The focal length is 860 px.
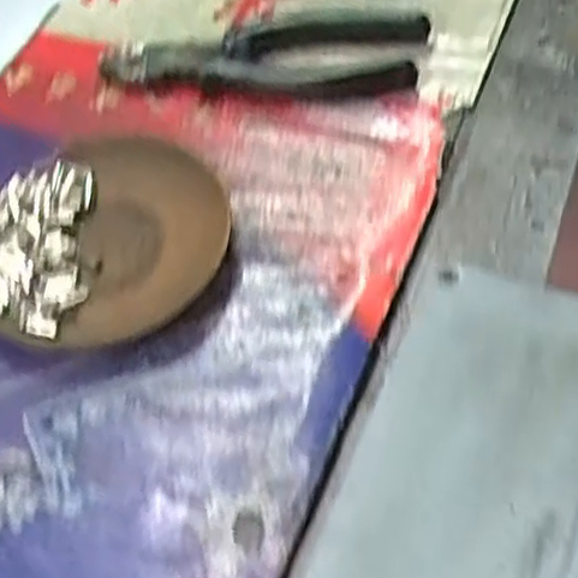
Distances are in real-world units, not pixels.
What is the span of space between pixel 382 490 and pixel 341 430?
0.030 meters

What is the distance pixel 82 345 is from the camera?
35.4cm

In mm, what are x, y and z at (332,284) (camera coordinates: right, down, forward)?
(18, -2, 361)

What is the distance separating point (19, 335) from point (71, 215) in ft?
0.208

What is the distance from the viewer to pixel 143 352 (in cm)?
35.1

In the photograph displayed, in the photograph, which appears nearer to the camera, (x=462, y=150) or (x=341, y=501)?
(x=341, y=501)

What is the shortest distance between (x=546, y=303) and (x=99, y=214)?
20.1 cm

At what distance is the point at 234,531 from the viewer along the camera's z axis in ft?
0.989

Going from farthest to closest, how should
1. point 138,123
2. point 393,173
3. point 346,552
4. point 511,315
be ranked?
point 138,123 > point 393,173 > point 511,315 > point 346,552

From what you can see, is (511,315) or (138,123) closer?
(511,315)

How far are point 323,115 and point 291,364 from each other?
0.460 feet

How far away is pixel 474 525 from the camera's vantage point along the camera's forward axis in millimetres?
288

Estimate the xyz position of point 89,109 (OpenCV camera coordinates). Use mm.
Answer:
(-101, -91, 447)

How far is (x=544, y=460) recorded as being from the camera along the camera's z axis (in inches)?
11.70

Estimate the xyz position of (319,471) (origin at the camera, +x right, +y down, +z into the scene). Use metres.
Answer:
(0.011, 0.067, 0.311)

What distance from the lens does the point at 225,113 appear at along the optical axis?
0.428m

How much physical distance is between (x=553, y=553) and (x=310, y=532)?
8.3 centimetres

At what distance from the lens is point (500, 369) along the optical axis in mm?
326

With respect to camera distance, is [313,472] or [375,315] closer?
[313,472]

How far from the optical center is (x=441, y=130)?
406mm

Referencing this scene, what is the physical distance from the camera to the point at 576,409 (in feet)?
1.009

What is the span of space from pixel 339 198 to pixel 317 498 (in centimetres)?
14.3

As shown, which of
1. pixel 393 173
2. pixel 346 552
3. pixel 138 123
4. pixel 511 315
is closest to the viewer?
pixel 346 552
